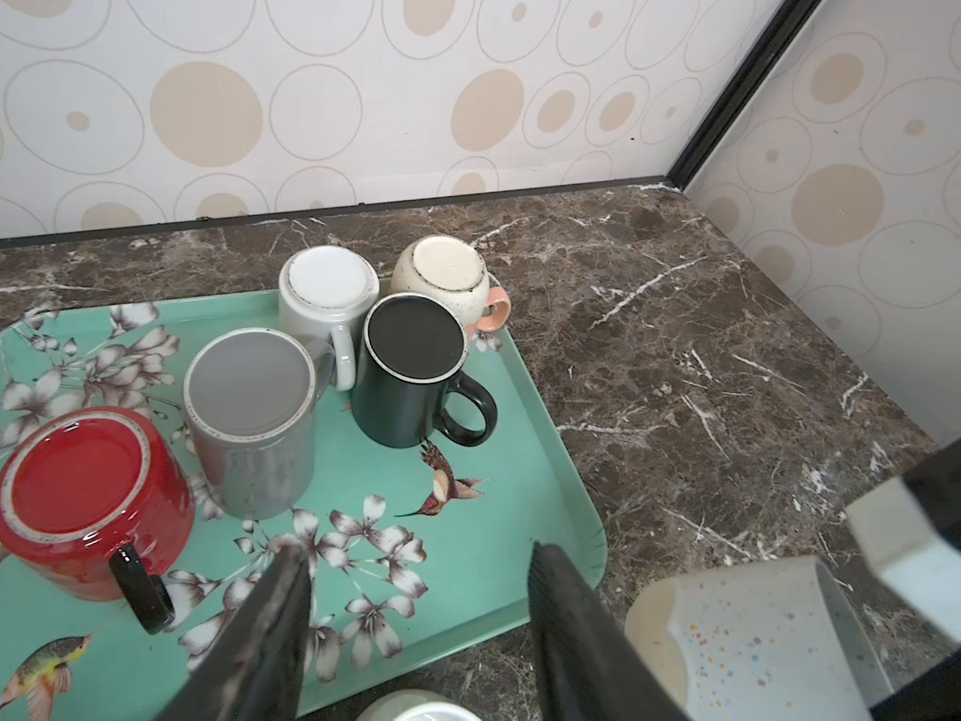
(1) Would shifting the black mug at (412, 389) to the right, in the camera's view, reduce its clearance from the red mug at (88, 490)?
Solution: no
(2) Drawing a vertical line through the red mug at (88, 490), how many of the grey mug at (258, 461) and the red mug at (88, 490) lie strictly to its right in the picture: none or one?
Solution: one
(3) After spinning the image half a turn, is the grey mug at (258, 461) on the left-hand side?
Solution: no
